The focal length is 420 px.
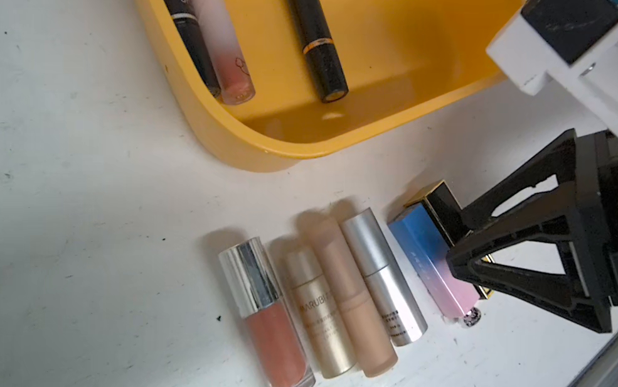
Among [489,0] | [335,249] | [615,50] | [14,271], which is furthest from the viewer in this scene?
[489,0]

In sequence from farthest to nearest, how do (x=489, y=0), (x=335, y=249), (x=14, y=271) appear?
(x=489, y=0) > (x=335, y=249) > (x=14, y=271)

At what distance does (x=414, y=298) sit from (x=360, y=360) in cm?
4.6

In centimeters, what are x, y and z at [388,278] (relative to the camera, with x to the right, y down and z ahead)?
(4.6, 4.5, 23.6)

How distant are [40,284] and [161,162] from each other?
7.1cm

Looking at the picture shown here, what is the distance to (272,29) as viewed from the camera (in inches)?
10.57

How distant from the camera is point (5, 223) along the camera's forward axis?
0.646 feet

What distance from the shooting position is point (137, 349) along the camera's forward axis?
20.3 cm

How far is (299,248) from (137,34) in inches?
5.48

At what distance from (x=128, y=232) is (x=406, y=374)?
0.17 meters

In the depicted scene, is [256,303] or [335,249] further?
[335,249]

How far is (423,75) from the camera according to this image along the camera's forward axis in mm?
310

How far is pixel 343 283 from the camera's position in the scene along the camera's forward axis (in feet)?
0.75

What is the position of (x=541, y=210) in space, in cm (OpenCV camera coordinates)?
(10.6, 0.7, 18.1)

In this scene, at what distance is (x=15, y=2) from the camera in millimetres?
220

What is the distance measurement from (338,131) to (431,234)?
8.4 cm

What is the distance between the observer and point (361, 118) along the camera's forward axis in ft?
0.91

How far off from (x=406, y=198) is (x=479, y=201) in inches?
1.89

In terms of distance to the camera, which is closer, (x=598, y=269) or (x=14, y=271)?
(x=598, y=269)

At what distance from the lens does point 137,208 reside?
0.713 feet

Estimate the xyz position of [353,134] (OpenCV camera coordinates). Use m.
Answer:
(0.021, -0.026, 0.195)

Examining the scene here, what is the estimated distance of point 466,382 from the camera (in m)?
0.26

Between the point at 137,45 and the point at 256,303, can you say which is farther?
the point at 137,45
